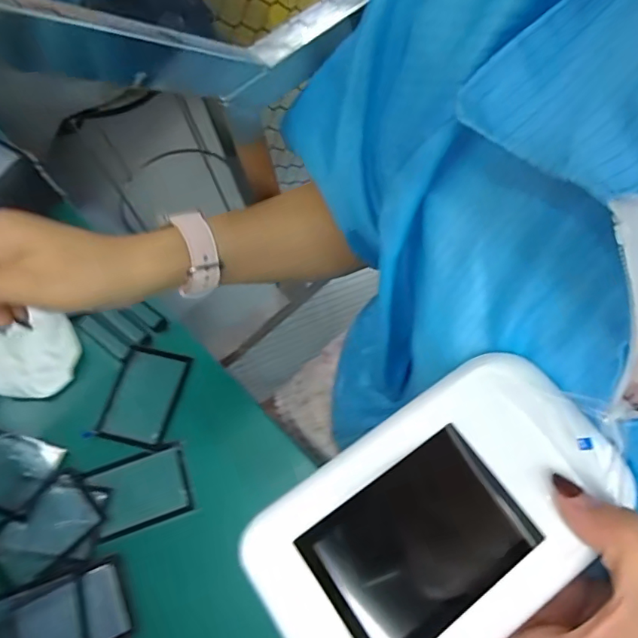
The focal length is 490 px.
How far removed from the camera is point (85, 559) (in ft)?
1.205

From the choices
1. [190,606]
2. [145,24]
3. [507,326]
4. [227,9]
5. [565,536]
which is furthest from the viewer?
[190,606]

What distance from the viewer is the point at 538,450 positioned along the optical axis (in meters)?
0.194

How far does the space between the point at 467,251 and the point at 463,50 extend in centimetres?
8.0

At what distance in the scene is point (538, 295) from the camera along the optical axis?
0.205 m

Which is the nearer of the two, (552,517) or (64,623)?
(552,517)

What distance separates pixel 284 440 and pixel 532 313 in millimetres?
244

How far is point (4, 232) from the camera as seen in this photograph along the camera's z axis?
290mm

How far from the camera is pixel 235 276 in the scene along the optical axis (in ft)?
1.196

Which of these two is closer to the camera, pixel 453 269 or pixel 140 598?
pixel 453 269

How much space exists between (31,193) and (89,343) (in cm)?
17.3

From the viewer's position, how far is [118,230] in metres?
1.476

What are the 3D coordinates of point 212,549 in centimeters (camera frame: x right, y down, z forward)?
(-7.9, 17.4, 36.4)

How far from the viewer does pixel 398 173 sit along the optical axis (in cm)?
23.5

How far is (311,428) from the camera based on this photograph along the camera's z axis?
0.542 m

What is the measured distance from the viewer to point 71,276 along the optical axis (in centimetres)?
28.9

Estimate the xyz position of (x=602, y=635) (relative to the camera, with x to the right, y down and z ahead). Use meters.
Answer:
(0.100, 0.112, 0.159)

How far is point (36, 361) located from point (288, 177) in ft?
0.887

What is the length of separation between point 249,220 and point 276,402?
26.8 cm

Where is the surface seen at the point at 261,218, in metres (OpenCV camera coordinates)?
(-0.042, -0.074, 0.374)

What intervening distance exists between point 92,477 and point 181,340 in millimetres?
132

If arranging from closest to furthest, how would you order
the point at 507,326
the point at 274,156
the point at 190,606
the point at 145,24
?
the point at 507,326 < the point at 145,24 < the point at 190,606 < the point at 274,156
